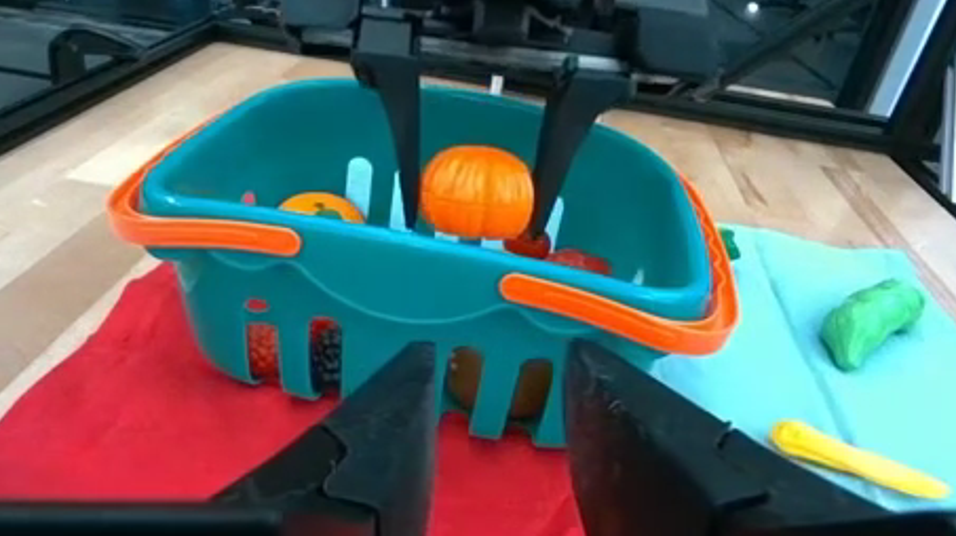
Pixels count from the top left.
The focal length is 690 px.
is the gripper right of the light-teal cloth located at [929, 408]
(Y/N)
N
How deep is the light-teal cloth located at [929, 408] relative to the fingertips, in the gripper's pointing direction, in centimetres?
20.3 cm
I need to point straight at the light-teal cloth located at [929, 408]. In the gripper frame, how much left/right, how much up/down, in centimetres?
right by 23.9 cm, down by 13.6 cm
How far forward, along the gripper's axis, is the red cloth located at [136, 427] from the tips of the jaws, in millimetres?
135 mm
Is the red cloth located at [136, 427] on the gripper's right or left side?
left
